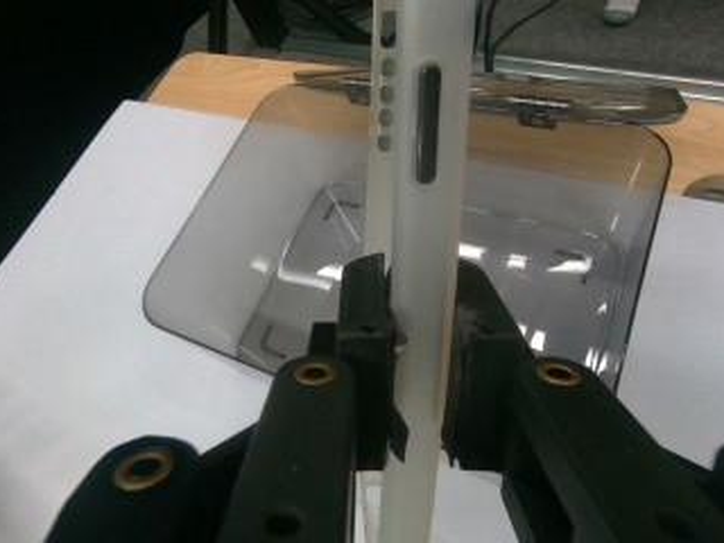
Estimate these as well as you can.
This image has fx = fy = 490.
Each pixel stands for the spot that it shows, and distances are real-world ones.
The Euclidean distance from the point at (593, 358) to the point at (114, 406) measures 32 centimetres.
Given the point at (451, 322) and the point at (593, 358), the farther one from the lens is the point at (593, 358).
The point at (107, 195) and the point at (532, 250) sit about 38 centimetres from each other.
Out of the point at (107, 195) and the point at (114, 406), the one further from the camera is the point at (107, 195).
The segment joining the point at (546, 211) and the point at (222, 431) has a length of 26 centimetres.
